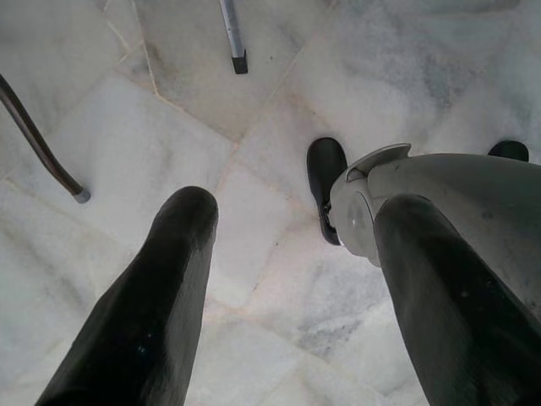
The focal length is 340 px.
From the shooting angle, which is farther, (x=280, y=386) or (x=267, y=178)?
(x=280, y=386)

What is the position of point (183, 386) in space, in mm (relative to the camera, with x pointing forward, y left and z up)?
(73, 19, -39)

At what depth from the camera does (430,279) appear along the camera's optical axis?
0.238 ft

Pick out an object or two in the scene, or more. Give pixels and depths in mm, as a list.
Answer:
- marble floor (170,127): 596 mm

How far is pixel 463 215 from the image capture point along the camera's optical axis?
155mm

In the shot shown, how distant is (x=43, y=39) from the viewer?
0.579 meters

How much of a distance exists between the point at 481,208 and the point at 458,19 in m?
0.537

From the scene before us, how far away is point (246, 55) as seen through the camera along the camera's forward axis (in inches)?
22.33

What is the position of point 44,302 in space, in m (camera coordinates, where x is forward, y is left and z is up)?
(0.674, 0.452, -0.197)

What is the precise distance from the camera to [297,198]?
0.605 metres

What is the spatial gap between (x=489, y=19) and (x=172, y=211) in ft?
2.156

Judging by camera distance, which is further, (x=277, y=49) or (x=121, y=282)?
(x=277, y=49)

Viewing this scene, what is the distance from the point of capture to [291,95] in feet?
1.887

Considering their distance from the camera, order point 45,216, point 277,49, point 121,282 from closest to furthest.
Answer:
point 121,282
point 277,49
point 45,216

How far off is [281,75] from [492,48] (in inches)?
13.58

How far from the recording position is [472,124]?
0.573 metres

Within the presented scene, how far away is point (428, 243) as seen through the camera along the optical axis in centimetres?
7.8

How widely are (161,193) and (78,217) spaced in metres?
0.169
